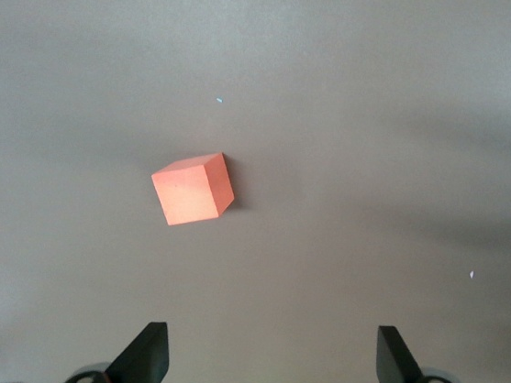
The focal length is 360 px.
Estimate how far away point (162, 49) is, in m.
0.39
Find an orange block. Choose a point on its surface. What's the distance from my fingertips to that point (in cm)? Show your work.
Where the fingertips would meet: at (273, 343), depth: about 16.4 cm
Orange block: at (194, 187), depth: about 37.7 cm
Forward = object depth - fingertip depth = 37.7 - 16.4 = 21.3 cm
Right of the fingertips: about -9.7 cm
Down from the fingertips: about -8.5 cm
Total distance = sqrt(forward^2 + right^2 + down^2) = sqrt(21.3^2 + (-9.7)^2 + (-8.5)^2) = 24.9 cm
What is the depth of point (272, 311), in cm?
49.7
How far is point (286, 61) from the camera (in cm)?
37.3
